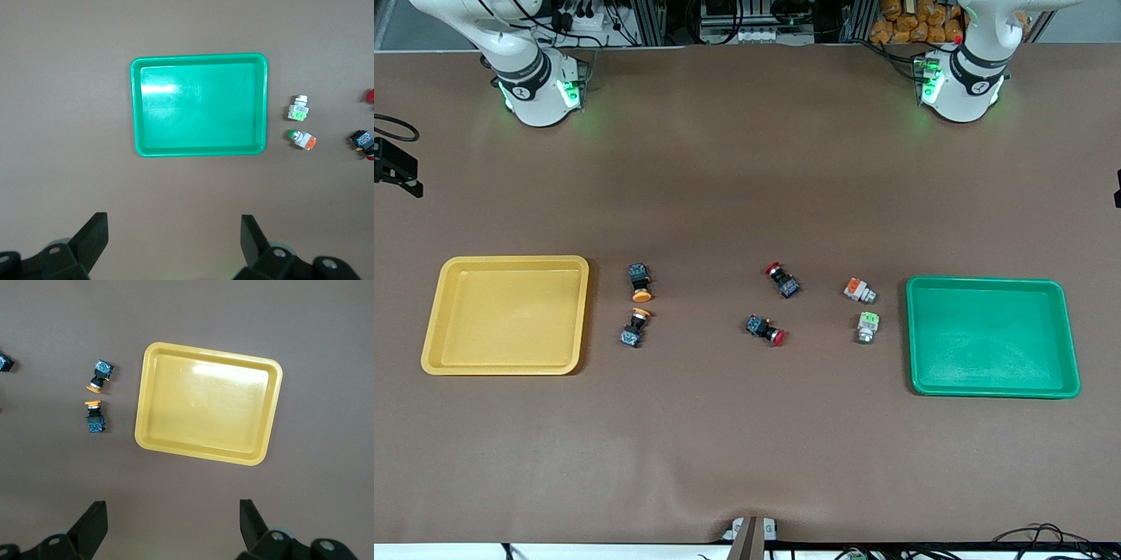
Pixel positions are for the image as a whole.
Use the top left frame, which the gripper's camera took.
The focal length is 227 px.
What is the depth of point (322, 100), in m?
0.582
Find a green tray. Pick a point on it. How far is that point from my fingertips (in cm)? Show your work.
Where the fingertips would meet: pixel (175, 227), depth: about 16.4 cm
Green tray: pixel (198, 58), depth: about 55.0 cm
Ahead = object depth - fingertip depth = 55.0 - 16.4 = 38.6 cm
Right of the fingertips: about 3.5 cm
Down from the fingertips: about -26.5 cm
Distance = sqrt(ahead^2 + right^2 + down^2) = sqrt(38.6^2 + 3.5^2 + (-26.5)^2) = 47.0 cm
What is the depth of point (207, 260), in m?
0.672
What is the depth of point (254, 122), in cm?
59.6
